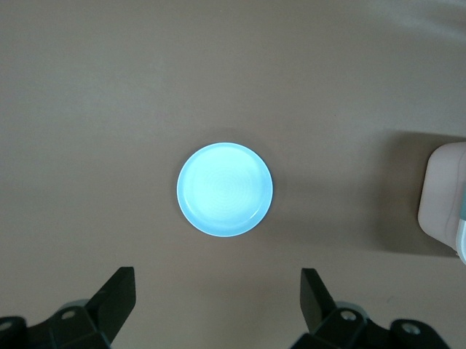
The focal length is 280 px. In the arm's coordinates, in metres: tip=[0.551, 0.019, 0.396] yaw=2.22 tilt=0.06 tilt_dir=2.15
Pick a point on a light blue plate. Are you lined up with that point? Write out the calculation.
Light blue plate: pixel (226, 187)
Going straight down, the gripper lands at: (218, 190)
Error right in the picture ≈ 0.015 m
Error up in the picture ≈ 0.007 m
Picture right, in the arm's axes = (cos(yaw), sin(yaw)) = (cos(2.22), sin(2.22)) = (-0.605, 0.797)
Picture up, in the arm's axes = (-sin(yaw), cos(yaw)) = (-0.797, -0.605)
Move = error right × picture right + error up × picture up = 0.015 × (-0.605, 0.797) + 0.007 × (-0.797, -0.605) = (-0.015, 0.008) m
New position = tip + move = (0.551, 0.019) + (-0.015, 0.008) = (0.536, 0.027) m
Distance to move = √((-0.015)² + 0.008²) = 0.017 m
Lined up (within 0.02 m)? 0.017 < 0.02, so yes
